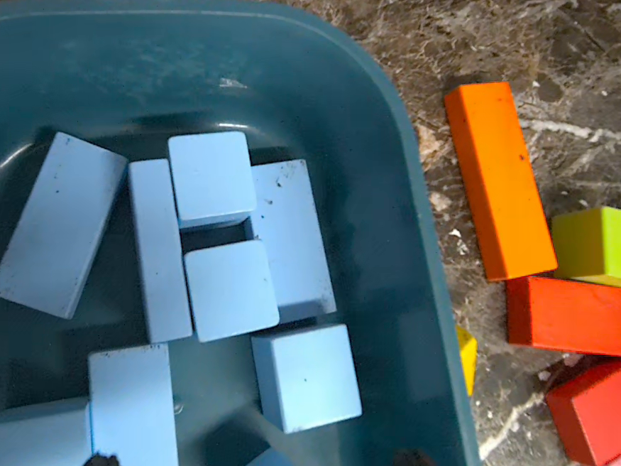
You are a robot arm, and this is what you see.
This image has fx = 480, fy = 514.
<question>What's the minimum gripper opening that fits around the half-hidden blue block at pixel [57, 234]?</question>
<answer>About 29 mm across.</answer>
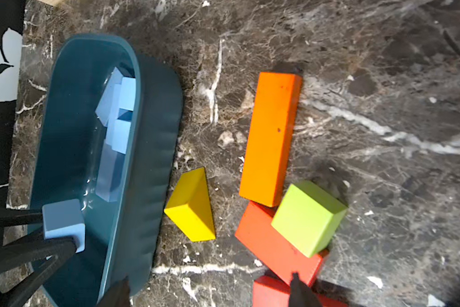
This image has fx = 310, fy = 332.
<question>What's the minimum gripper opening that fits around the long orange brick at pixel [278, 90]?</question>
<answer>About 31 mm across.</answer>
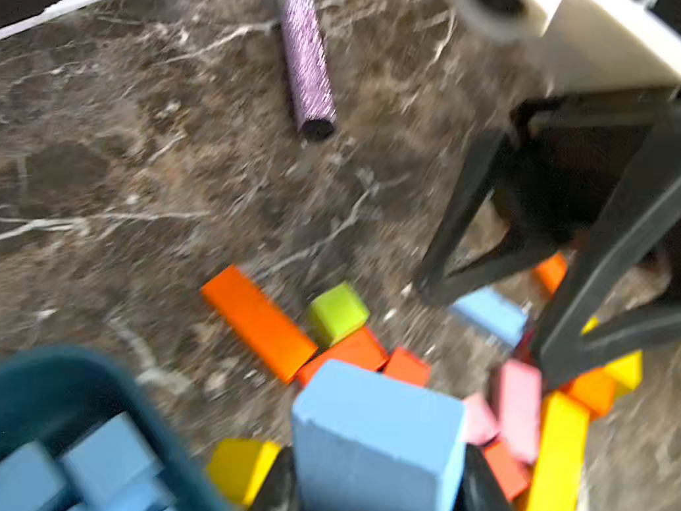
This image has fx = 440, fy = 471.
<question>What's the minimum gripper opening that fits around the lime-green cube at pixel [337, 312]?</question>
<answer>About 37 mm across.</answer>
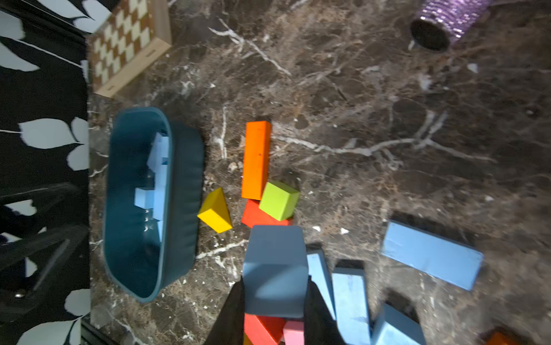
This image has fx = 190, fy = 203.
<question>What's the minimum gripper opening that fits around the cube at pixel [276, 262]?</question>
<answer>About 30 mm across.</answer>
